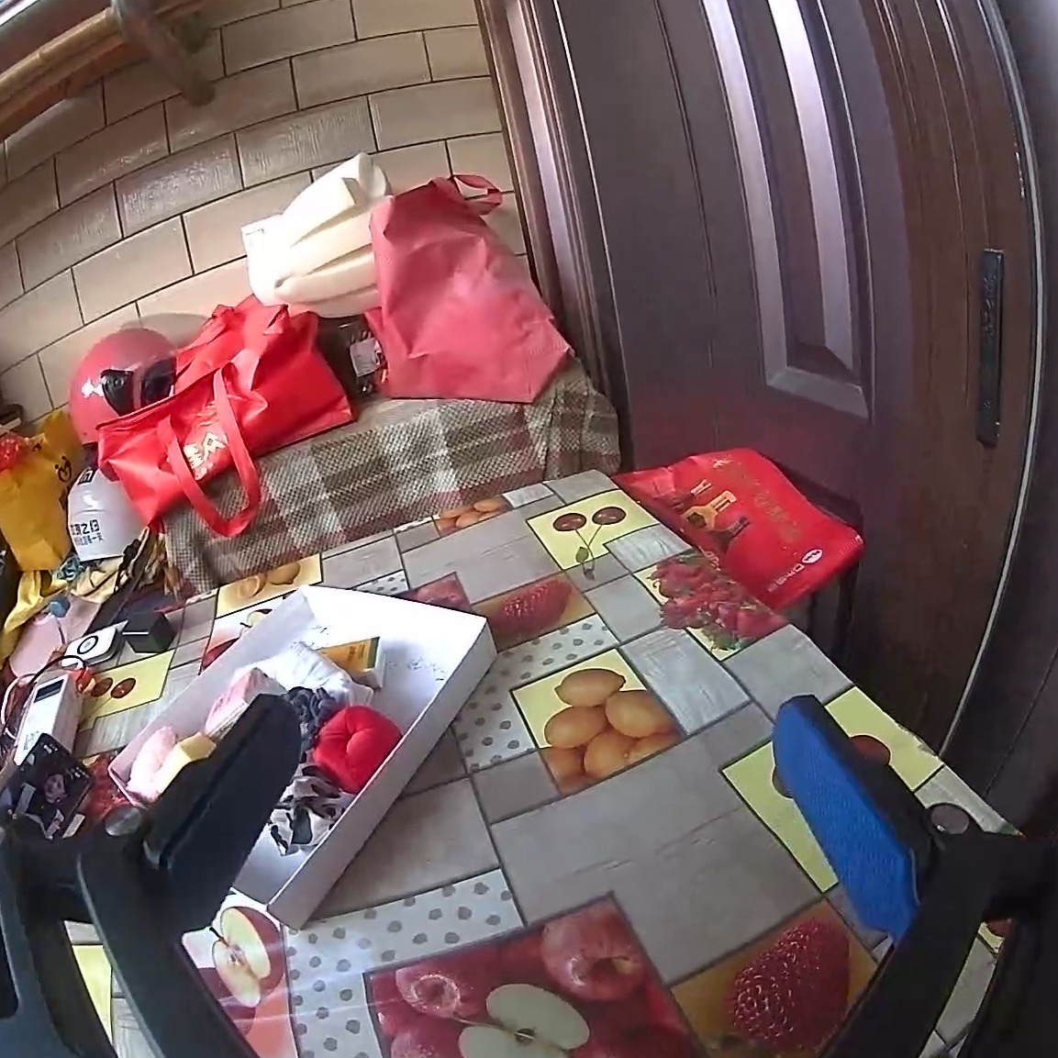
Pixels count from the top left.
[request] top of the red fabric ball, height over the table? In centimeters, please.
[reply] 5.1 cm
